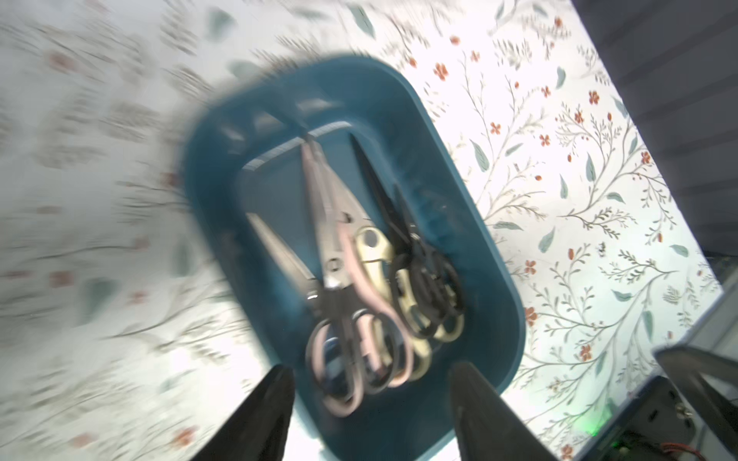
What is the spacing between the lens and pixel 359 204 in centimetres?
22.4

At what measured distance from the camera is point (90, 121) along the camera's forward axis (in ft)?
0.637

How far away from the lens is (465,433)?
8.2 cm

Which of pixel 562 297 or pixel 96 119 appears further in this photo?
pixel 562 297

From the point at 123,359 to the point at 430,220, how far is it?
0.253m

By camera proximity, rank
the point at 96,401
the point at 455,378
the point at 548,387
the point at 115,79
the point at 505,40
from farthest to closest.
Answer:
the point at 505,40 > the point at 548,387 > the point at 115,79 > the point at 96,401 > the point at 455,378

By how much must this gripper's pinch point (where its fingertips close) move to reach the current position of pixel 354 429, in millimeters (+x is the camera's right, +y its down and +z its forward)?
(-10, 81, 85)

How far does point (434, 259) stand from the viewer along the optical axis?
0.721ft

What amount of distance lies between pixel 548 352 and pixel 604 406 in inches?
3.40

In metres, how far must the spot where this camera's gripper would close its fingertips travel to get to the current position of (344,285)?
0.100

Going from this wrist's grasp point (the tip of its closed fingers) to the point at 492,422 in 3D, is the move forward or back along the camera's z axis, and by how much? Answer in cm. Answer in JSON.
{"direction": "back", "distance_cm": 2.9}

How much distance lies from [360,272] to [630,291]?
31.3cm

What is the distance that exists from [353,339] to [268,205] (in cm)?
12.0

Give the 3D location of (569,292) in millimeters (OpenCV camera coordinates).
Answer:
(211, 62, 271)

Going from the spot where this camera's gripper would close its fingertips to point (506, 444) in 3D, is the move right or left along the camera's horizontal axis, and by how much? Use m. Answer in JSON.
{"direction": "right", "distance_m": 0.032}

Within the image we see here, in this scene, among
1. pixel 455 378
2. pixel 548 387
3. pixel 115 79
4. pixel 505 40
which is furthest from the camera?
pixel 505 40

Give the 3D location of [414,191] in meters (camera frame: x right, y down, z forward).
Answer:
(0.040, -0.032, 0.228)

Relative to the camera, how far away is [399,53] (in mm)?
254

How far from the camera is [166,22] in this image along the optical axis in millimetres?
212

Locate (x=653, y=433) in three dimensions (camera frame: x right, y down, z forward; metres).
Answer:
(0.292, 0.196, 0.264)

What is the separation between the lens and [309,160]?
212 millimetres

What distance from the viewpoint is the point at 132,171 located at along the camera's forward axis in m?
0.197

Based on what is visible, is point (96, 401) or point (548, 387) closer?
point (96, 401)

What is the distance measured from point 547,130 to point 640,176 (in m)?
0.136

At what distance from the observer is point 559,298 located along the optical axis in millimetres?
268

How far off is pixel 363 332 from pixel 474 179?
175 millimetres

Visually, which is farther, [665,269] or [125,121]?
[665,269]
